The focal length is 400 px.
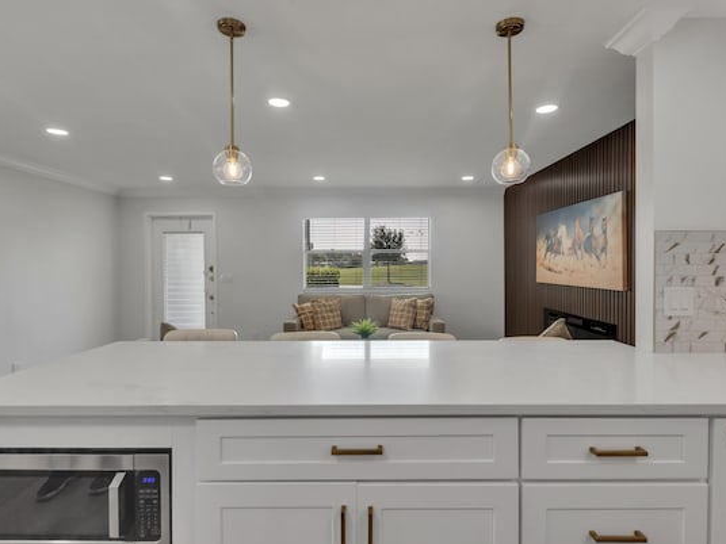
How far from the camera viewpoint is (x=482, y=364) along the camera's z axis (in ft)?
5.03

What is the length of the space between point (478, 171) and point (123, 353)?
4.00 meters

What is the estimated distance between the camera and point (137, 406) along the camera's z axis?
42.6 inches

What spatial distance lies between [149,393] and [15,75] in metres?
2.11

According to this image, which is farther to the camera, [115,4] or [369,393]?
[115,4]

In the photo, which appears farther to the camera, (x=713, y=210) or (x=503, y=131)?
(x=503, y=131)

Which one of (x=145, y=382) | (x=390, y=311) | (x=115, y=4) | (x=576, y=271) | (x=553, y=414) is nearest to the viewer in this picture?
(x=553, y=414)

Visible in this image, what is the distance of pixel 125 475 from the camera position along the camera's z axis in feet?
3.66

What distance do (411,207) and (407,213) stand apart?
3.8 inches

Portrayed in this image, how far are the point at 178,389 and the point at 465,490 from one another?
873 mm

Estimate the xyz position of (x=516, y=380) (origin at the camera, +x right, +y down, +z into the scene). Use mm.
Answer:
(493, 349, 1295)

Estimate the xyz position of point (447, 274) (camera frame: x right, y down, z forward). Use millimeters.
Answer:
(1214, 27, 5766)

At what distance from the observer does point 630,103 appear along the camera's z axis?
2.57 meters

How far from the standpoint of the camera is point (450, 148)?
3.61 meters

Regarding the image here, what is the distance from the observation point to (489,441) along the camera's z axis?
1.09 metres

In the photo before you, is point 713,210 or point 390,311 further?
point 390,311

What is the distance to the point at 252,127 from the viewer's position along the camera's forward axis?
9.93 feet

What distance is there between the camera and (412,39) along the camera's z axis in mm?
1802

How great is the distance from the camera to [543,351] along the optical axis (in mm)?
1791

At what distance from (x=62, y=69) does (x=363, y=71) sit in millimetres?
1567

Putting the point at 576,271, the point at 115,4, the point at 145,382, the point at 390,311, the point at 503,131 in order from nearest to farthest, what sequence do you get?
the point at 145,382 < the point at 115,4 < the point at 503,131 < the point at 576,271 < the point at 390,311

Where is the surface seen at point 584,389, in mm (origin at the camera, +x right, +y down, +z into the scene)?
(660, 348, 1203)

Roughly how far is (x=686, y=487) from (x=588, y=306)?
9.34 feet
